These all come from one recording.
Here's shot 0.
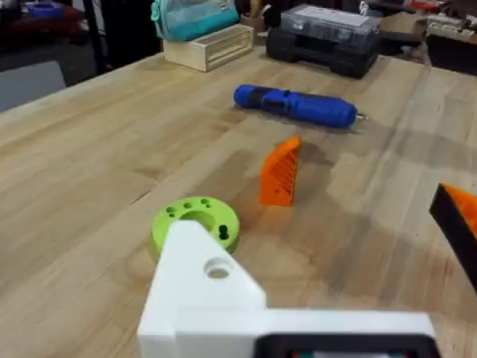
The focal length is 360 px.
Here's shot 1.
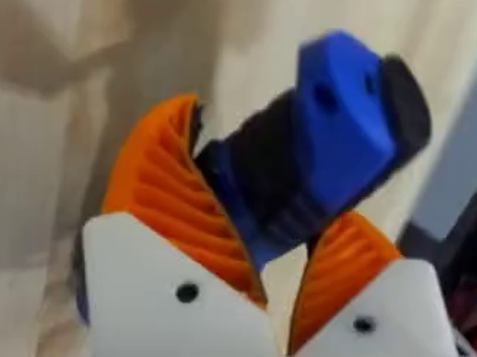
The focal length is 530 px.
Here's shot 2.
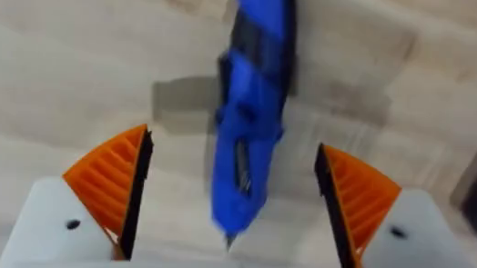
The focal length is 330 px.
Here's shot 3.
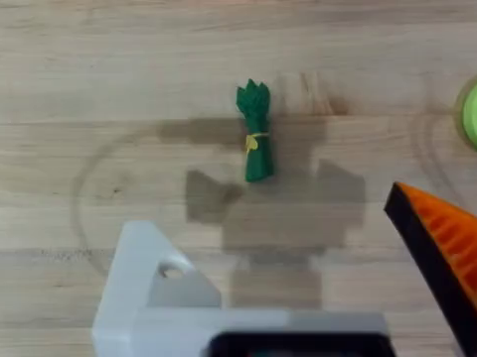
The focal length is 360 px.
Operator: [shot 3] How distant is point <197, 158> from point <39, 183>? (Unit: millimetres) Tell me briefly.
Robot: Roughly 177 millimeters.
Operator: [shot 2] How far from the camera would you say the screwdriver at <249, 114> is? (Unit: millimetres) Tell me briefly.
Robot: Roughly 246 millimeters from the viewpoint.
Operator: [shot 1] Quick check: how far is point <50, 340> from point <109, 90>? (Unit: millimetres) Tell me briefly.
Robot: Just about 151 millimeters.
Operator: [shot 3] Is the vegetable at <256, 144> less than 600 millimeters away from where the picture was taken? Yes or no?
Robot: yes
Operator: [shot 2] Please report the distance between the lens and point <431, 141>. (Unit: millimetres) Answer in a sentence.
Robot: I'd say 303 millimeters.
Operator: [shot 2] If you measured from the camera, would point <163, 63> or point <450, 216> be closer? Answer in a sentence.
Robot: Point <163, 63> is nearer the lens.
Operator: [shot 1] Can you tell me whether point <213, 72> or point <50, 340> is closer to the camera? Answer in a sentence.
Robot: Pretty sure it's point <213, 72>.
